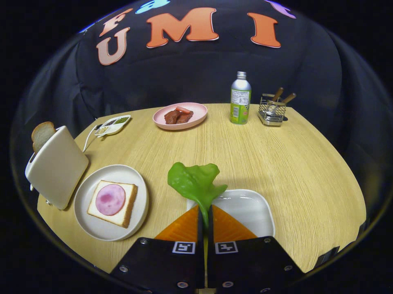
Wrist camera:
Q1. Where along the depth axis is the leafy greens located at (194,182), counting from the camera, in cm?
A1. 15.5

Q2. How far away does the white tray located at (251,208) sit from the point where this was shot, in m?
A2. 0.194

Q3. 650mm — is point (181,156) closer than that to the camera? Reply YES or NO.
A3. YES.

